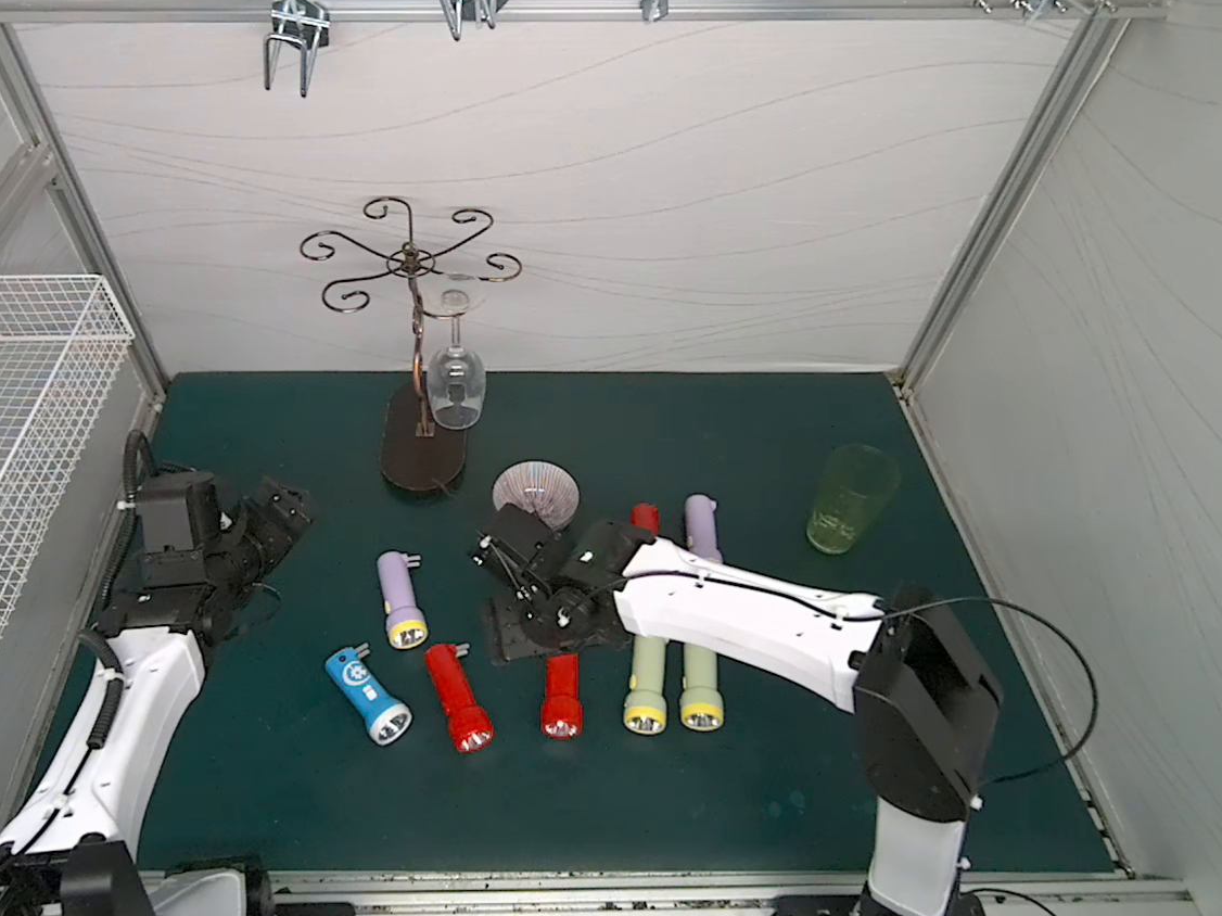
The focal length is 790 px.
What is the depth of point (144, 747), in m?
0.497
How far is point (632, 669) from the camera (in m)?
0.916
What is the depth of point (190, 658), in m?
0.570
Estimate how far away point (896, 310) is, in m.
1.191
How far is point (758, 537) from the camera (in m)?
1.042
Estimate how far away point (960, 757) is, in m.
0.487
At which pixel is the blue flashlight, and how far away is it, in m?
(384, 721), 0.854 m
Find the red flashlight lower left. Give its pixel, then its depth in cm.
(470, 726), 86.2 cm
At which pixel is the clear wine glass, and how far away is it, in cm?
(453, 373), 91.2 cm
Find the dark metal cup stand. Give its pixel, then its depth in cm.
(419, 267), 91.8 cm
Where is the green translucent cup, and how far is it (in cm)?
(861, 475), 98.4 cm
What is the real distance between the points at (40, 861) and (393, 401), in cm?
82.9
